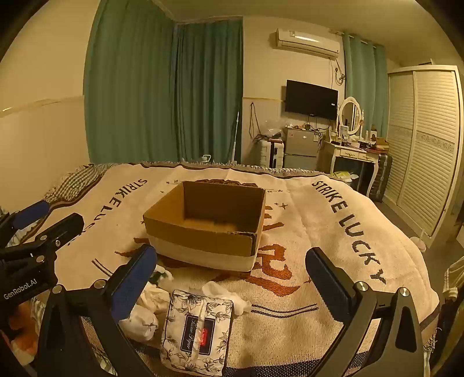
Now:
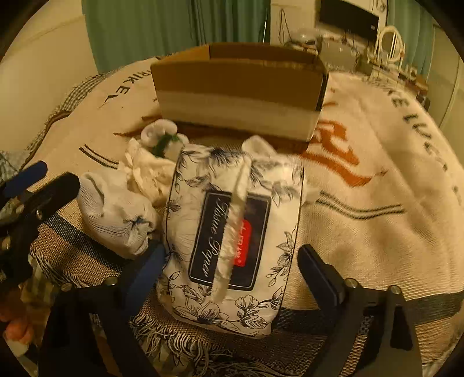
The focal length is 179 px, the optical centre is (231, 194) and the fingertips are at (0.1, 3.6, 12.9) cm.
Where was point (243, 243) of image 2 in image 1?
[203, 336]
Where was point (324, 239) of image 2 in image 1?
[254, 332]
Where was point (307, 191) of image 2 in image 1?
[244, 306]
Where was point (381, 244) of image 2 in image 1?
[292, 332]
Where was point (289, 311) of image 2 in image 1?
[234, 369]
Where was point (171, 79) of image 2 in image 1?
[157, 230]
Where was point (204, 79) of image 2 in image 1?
[179, 236]
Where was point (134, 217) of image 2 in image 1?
[149, 323]
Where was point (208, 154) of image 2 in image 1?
[186, 297]
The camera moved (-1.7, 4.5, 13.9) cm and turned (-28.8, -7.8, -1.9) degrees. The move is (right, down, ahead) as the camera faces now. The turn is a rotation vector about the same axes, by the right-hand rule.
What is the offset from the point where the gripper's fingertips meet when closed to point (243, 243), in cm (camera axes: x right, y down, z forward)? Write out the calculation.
In image 1: (203, 336)
Lens distortion: too large to triangulate
Depth by eye ≈ 9.2 cm
Right of the camera = (x - centre x) × depth / focal length = (243 - 231) × 9.2 / 179 = 0.6 cm
Down from the camera = (y - centre y) × depth / focal length = (243 - 194) × 9.2 / 179 = 2.5 cm
Offset = (right, down, depth) - fingertips = (0.6, 2.5, 9.2) - (0.1, 3.6, 12.9) = (0.5, -1.1, -3.7) cm
Between the fingers? no
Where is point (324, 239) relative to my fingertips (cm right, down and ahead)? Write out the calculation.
In image 1: (254, 332)
Lens distortion: too large to triangulate
Depth by eye ≈ 14.3 cm
Right of the camera ≈ 8.4 cm
Down from the camera ≈ 4.0 cm
Offset = (right, down, depth) - fingertips = (8.4, 4.0, 14.3) - (0.1, 3.6, 12.9) = (8.3, 0.4, 1.4) cm
Between the fingers? no
